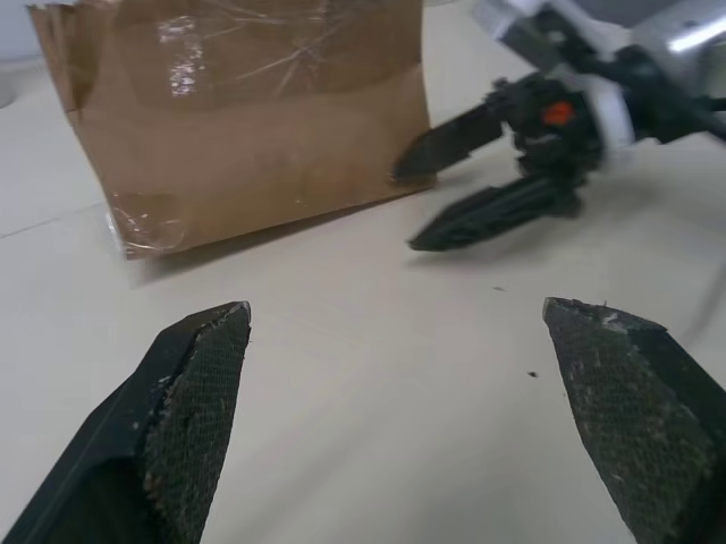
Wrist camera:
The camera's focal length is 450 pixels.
The distance from the camera to the surface at (701,70) comes out to 217mm.
The depth of the surface at (390,35) is 272mm.
Along the camera's viewing axis, the surface at (664,41) is 220mm out.
